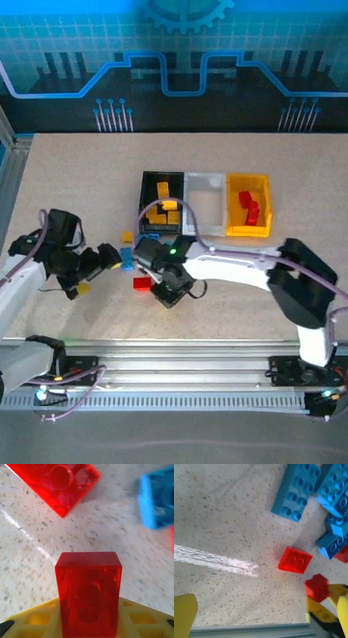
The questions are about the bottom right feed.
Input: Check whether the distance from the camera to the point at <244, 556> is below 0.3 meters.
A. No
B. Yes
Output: B.
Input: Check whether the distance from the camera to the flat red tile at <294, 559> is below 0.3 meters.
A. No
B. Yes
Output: B.
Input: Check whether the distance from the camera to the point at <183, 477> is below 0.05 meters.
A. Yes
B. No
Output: B.
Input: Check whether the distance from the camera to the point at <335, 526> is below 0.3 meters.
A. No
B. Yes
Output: B.
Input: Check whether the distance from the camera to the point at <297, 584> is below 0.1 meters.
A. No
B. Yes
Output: A.
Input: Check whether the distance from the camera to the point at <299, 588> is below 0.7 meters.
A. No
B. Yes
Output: B.
